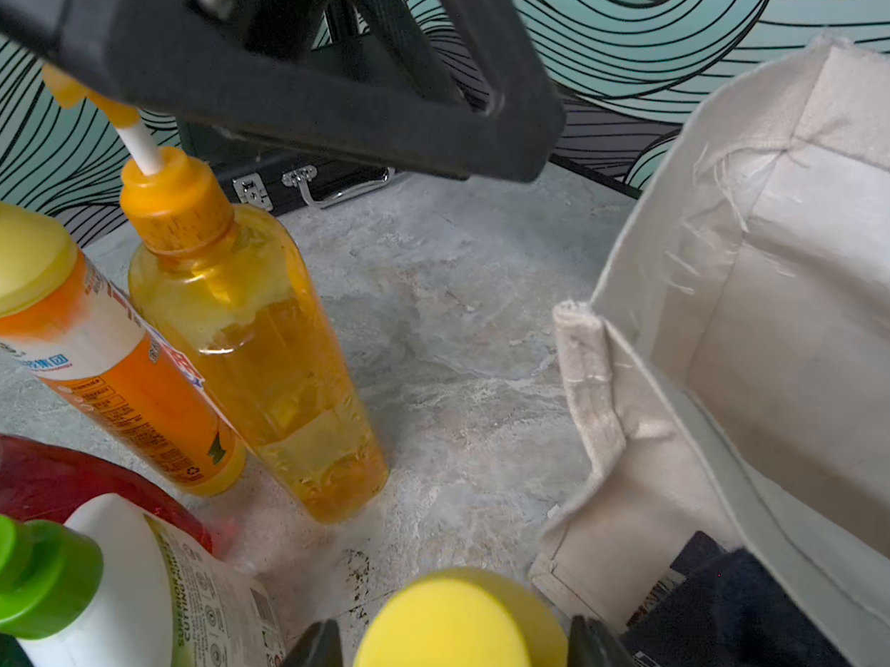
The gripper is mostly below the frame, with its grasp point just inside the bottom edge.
| end effector centering move for the yellow-capped bottle at (11, 275) (mm) | left by 179 and up by 34 |
| end effector centering move for the big amber pump bottle at (220, 284) (mm) | left by 91 and up by 32 |
| tool tip to the yellow-capped bottle at (11, 275) along axis (mm) | 128 |
